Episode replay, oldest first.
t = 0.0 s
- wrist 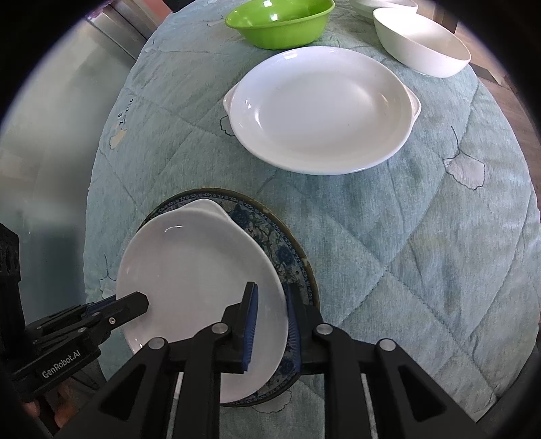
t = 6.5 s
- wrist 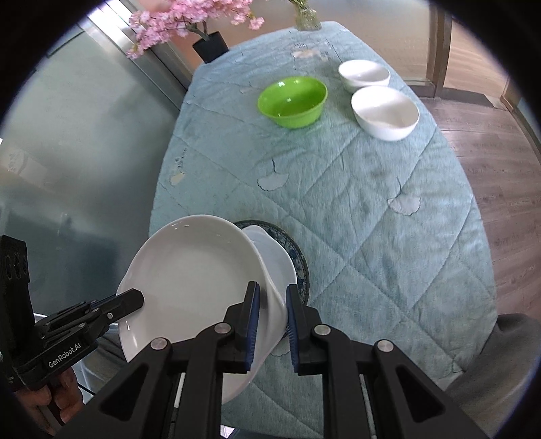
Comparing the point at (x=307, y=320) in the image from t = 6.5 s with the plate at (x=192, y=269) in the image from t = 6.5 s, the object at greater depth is the plate at (x=192, y=269) in the image from t = 6.5 s.
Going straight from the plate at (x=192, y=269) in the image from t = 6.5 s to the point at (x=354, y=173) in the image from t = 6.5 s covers 24.2 cm.
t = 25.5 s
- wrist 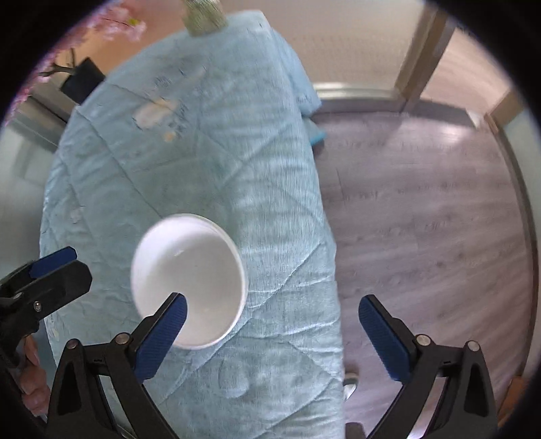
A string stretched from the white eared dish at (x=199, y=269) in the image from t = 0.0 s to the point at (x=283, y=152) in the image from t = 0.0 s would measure 10.4 cm.
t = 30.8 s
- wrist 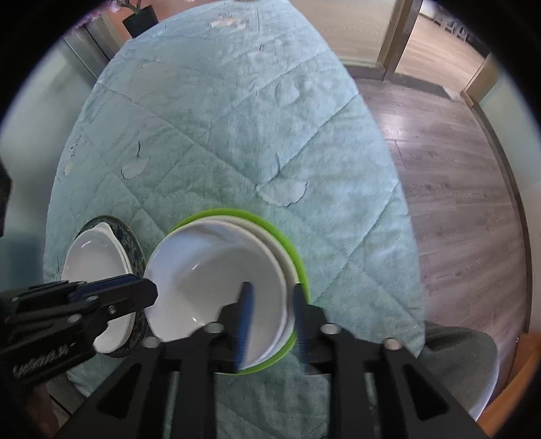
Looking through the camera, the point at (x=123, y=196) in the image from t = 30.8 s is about 20.9 cm away.
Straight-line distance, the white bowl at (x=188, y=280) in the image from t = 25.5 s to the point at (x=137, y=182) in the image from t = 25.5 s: 14.6 cm.
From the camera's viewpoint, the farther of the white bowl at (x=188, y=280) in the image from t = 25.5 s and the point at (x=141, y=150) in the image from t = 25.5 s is the point at (x=141, y=150) in the image from t = 25.5 s.
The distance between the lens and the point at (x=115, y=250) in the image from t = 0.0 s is 18.8 cm.
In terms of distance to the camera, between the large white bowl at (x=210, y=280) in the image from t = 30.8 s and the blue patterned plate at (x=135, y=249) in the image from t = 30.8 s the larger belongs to the blue patterned plate.
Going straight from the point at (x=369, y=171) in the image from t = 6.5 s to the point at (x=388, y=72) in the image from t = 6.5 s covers 21.8 cm.
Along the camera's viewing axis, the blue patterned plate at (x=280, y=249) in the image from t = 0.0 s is 12.8 cm out.
